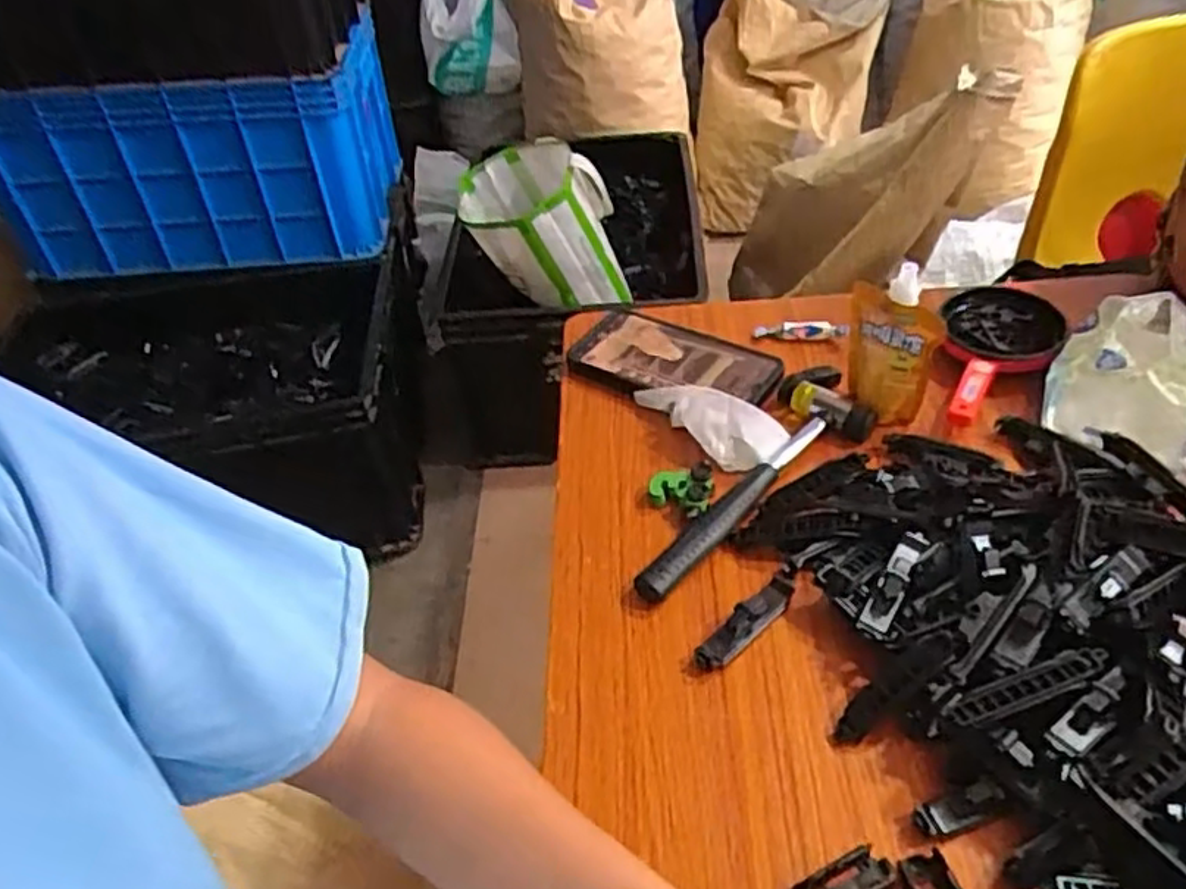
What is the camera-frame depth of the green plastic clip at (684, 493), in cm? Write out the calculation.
Opposite edges: (646, 489), (713, 489)
Real span across the view: about 4.5 cm
Span in the image = 713 - 646 = 67 px
Focal length: about 880 px
Depth = focal length * real span / span in the image = 880 * 4.5 / 67 = 59.1 cm
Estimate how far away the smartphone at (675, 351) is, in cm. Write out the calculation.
Opposite edges: (582, 335), (771, 396)
Real span across the view: about 15.4 cm
Span in the image = sqrt((771 - 582)^2 + (396 - 335)^2) = 199 px
Depth = focal length * real span / span in the image = 880 * 15.4 / 199 = 68.1 cm
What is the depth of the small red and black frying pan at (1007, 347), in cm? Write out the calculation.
Opposite edges: (968, 288), (968, 423)
Real span across the view: about 10.0 cm
Span in the image = 423 - 288 = 135 px
Depth = focal length * real span / span in the image = 880 * 10.0 / 135 = 65.2 cm
